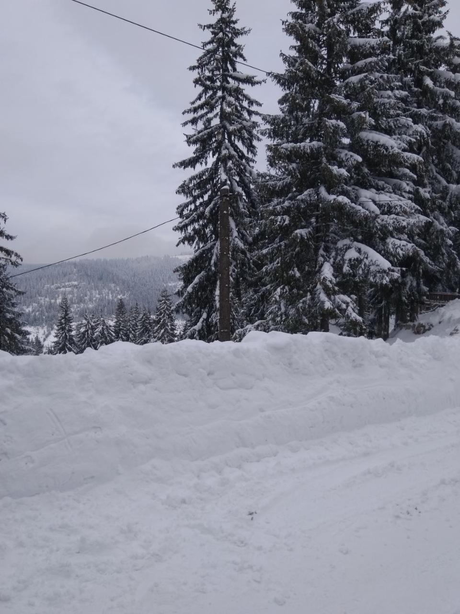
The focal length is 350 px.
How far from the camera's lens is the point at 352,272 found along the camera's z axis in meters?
12.0

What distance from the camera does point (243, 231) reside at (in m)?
15.2

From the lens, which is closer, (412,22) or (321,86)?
(321,86)

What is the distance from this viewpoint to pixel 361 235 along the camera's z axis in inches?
508

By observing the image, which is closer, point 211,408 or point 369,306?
point 211,408

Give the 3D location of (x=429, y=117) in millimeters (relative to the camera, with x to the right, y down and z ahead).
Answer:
(9111, -8651, 16062)

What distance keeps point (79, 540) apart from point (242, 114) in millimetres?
15908

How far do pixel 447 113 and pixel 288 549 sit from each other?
777 inches

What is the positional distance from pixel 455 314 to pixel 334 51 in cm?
1131

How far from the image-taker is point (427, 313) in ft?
54.4

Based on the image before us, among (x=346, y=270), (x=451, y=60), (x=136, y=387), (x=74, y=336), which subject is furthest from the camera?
(x=74, y=336)

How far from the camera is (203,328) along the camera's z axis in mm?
15367

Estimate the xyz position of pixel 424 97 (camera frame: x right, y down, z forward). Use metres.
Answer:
(8.93, -9.61, 16.09)

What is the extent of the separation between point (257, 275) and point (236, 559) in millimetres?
11240

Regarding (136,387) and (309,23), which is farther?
(309,23)

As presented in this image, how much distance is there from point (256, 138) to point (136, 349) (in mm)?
13077

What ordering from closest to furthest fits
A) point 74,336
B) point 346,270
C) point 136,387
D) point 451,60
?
point 136,387 < point 346,270 < point 451,60 < point 74,336

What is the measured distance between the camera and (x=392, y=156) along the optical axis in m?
12.1

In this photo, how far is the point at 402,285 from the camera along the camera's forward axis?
15.3 meters

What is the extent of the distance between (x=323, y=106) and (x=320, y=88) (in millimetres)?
687

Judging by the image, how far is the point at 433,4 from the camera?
611 inches

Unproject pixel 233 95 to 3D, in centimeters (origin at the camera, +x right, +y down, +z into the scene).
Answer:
(15, -884, 1470)

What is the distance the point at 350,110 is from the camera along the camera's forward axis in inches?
466
